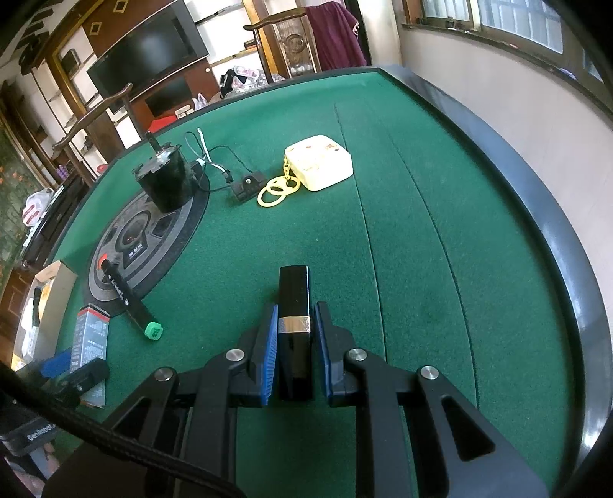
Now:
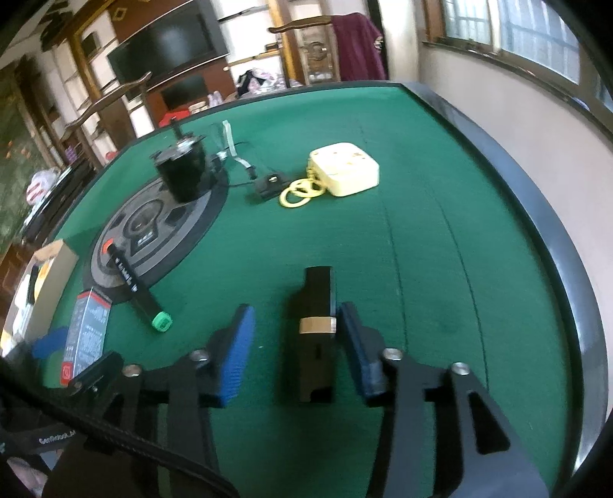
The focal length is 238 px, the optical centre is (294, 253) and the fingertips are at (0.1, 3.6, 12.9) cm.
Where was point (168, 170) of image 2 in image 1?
[149, 182]
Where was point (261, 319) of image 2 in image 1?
[244, 320]
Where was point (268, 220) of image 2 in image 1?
[247, 222]
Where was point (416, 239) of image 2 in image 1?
[393, 227]
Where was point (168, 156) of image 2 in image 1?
[148, 168]
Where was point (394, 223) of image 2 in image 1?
[371, 213]
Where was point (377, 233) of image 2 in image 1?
[353, 225]
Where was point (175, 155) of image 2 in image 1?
[155, 167]
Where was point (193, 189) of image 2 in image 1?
[176, 198]
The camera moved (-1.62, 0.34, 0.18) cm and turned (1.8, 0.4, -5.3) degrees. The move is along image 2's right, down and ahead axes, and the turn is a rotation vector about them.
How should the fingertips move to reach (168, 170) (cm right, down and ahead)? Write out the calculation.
Same point in image 1: (149, 182)
Lens distortion: too large to triangulate
Depth by eye ≈ 20.2 cm
Right of the camera ≈ -12.6 cm
Down from the camera ≈ -8.3 cm
From the fingertips = (right, down, depth) - fingertips = (-12.6, -8.3, 20.2) - (0.1, 3.6, 12.9) = (-12.7, -11.9, 7.3) cm
Between the fingers? no
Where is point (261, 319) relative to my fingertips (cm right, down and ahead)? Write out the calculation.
Same point in image 1: (244, 320)
Lens distortion: small
Without the rotation = (244, 320) rotated by (-1.8, -0.4, 5.3) degrees = (235, 323)
Shift in x = 235 - 261 = -26 px
Pixels from centre = 235 - 294 = -59 px
Depth = (focal length · move right - pixels from centre · move ahead) / shift = (238 · (-1.62) - (-59) · 0.18) / (-26) = (-385.56 - (-10.62)) / (-26) = -374.94 / (-26) = 14.4 cm
Right of the camera = (x - centre x) · depth / focal length = (261 - 294) · 14.4 / 238 = -2.0 cm
Down from the camera = (y - centre y) · depth / focal length = (319 - 253) · 14.4 / 238 = 4.0 cm
From the fingertips = (right, down, depth) - fingertips = (-2.0, 4.0, 14.4) - (0.1, 3.6, 12.9) = (-2.1, 0.4, 1.5) cm
Between the fingers? maybe
